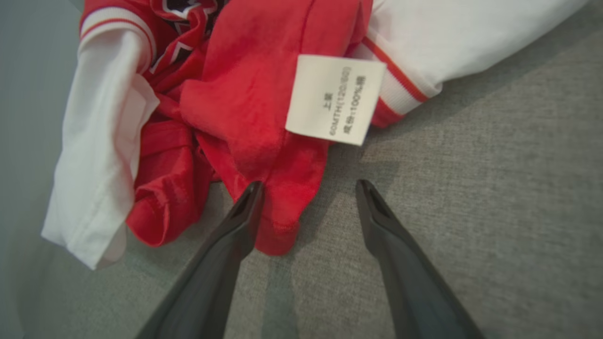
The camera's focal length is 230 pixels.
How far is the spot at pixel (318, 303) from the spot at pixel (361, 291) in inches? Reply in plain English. Straight line: 0.7 inches.
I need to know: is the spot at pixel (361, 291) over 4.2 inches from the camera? no
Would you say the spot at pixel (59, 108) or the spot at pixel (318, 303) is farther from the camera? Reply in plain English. The spot at pixel (59, 108) is further.
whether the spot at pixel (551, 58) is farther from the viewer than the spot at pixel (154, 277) no
